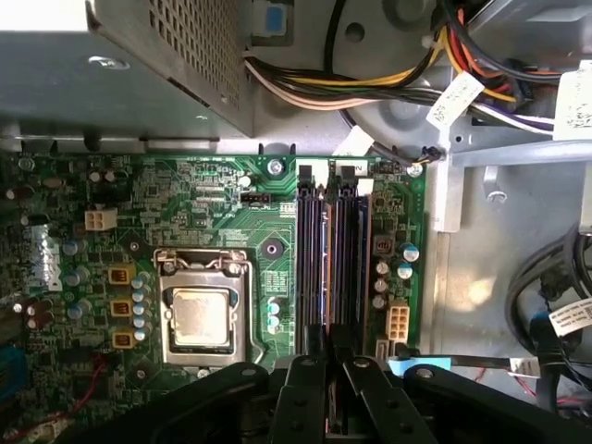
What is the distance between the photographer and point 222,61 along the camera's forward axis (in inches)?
4.94

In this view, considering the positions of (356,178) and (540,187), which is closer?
(356,178)

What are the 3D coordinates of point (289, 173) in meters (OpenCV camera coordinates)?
(-0.004, -0.027, 0.192)

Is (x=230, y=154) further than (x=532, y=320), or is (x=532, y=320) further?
(x=532, y=320)

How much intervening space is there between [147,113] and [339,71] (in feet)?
0.37

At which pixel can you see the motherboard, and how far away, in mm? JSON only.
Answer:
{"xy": [204, 204], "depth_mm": 195}

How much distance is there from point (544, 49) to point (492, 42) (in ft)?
0.09

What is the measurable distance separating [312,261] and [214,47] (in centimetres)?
11.0

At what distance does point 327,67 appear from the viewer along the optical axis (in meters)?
0.19

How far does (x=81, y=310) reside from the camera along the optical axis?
0.20 meters

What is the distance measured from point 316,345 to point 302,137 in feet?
0.36

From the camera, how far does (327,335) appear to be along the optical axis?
0.15m

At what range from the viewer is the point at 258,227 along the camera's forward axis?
0.20m

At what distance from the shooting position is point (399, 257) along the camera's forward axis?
7.64 inches

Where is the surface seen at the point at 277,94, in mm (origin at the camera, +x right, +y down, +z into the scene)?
(-9, -63, 175)

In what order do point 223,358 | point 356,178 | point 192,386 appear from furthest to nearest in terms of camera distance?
1. point 223,358
2. point 356,178
3. point 192,386

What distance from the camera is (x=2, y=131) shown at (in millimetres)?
178

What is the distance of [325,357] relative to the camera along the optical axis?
5.11 inches
